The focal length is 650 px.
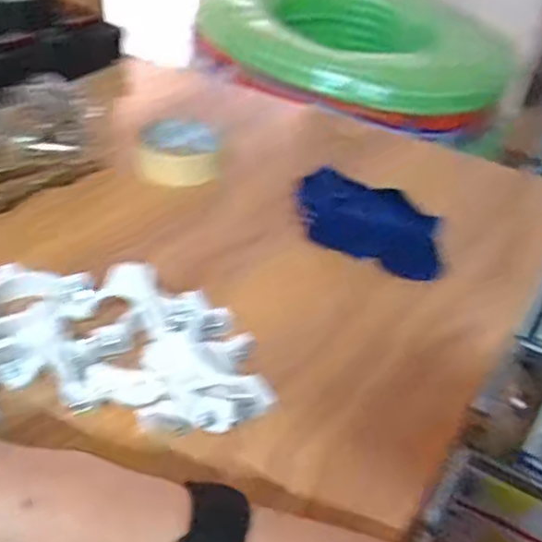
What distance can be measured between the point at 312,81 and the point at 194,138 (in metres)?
0.309

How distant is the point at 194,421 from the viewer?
36.2 cm

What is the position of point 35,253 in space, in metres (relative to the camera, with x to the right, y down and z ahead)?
(-0.190, -0.014, 0.517)

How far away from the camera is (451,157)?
27.91 inches

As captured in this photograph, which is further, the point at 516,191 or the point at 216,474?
the point at 516,191

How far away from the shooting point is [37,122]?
641mm

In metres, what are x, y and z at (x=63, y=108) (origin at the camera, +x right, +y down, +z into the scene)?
(-0.211, -0.165, 0.658)

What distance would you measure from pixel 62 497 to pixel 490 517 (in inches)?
35.86

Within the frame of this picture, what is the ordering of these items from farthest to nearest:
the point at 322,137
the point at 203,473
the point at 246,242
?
the point at 322,137 > the point at 246,242 > the point at 203,473

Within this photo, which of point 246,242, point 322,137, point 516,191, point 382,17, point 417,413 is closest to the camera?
point 417,413

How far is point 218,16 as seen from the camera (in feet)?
3.252

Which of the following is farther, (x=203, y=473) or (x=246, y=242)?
(x=246, y=242)

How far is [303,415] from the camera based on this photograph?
386mm

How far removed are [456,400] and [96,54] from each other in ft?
2.144

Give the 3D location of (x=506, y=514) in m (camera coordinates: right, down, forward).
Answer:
(0.350, 0.363, 0.970)

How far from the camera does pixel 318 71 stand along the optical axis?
0.905 m

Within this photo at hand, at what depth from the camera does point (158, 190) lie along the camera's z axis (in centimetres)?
59.4

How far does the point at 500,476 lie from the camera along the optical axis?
3.096ft

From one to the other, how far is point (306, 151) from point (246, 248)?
25.8 cm

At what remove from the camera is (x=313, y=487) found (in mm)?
345

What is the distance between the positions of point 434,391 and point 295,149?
40.1 cm

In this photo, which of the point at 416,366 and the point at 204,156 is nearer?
the point at 416,366

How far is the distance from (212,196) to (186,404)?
276 millimetres
